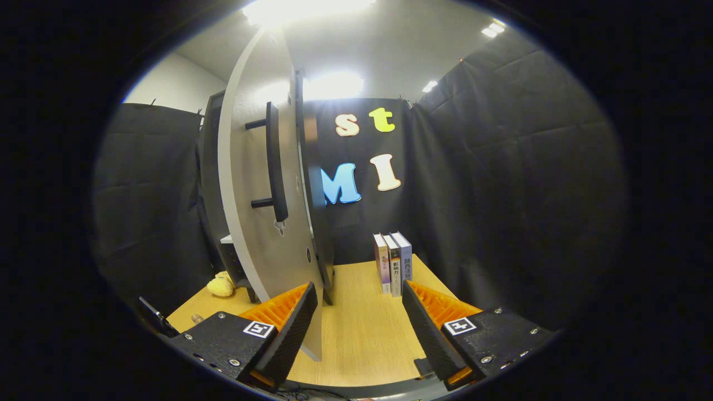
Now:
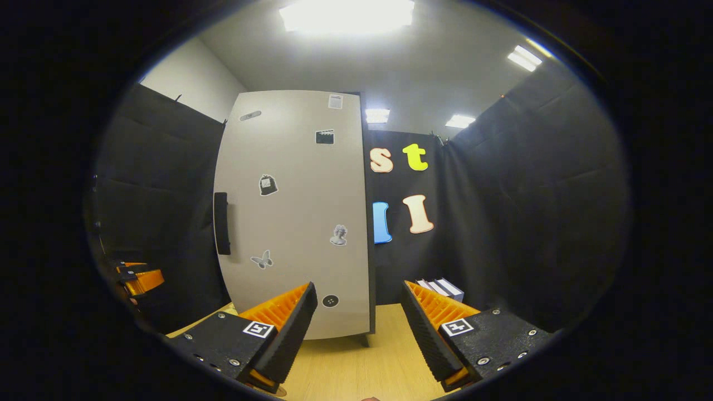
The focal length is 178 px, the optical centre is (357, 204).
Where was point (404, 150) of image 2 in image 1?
[371, 114]
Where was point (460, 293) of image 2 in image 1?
[408, 245]
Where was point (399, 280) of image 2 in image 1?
[370, 238]
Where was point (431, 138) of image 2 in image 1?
[399, 102]
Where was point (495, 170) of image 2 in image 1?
[457, 127]
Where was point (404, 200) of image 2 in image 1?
[371, 160]
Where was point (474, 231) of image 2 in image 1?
[442, 188]
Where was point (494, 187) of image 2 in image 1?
[457, 144]
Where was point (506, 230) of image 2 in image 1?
[471, 186]
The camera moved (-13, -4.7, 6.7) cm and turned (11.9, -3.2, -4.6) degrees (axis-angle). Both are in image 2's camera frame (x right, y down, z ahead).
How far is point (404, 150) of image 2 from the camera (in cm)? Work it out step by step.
In image 1: (371, 114)
Lens distortion: too large to triangulate
Depth: about 123.3 cm
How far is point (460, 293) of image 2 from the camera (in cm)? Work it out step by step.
In image 1: (408, 245)
Lens distortion: too large to triangulate
Depth: about 37.9 cm
